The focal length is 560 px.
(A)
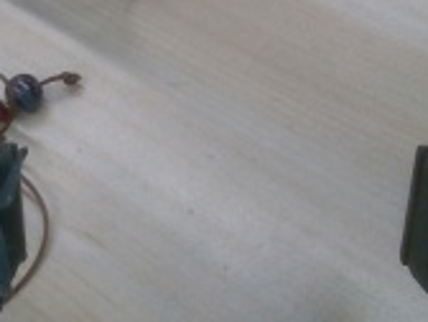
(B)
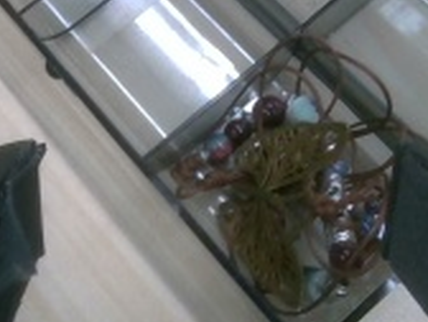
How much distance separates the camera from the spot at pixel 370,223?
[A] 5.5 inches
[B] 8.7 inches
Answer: [A] 5.5 inches
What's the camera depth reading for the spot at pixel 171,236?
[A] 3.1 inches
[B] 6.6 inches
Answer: [B] 6.6 inches
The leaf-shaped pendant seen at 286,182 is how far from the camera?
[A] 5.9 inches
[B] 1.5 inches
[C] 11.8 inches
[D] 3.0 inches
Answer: [A] 5.9 inches
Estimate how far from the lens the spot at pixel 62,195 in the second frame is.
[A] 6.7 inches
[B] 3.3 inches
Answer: [A] 6.7 inches
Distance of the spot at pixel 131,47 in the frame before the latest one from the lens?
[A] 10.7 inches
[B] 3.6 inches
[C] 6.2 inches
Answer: [C] 6.2 inches
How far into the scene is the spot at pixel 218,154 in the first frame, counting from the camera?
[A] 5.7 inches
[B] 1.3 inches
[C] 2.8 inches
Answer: [A] 5.7 inches
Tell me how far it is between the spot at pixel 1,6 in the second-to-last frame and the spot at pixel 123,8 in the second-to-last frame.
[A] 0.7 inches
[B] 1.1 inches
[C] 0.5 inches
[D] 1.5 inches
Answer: [D] 1.5 inches
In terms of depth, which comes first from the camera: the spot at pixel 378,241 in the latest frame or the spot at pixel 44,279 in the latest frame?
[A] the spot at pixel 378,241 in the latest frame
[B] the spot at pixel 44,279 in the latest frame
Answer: [A] the spot at pixel 378,241 in the latest frame
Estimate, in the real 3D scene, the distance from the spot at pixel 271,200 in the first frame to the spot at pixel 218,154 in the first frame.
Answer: 0.7 inches
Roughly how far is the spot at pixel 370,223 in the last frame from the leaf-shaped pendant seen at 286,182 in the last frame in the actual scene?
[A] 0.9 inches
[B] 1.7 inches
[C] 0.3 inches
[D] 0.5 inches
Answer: [A] 0.9 inches
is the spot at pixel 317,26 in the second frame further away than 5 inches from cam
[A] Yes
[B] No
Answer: [A] Yes
